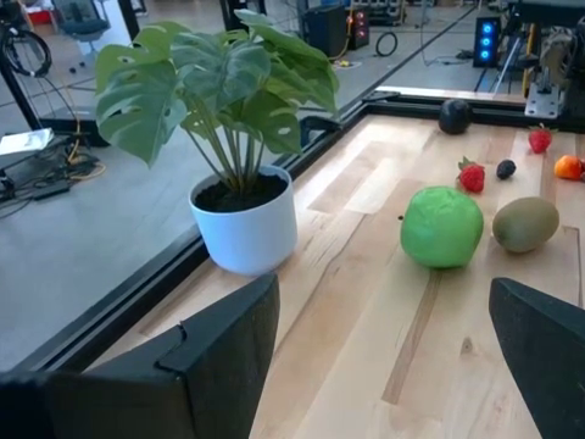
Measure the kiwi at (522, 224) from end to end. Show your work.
Real size ≈ 7.0 cm
Endpoints: (496, 238), (556, 208)
Size in pixels = √((556 - 496)² + (238 - 208)²) = 67 px
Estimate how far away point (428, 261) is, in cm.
36.5
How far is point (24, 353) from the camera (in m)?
1.431
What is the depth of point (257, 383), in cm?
9.0
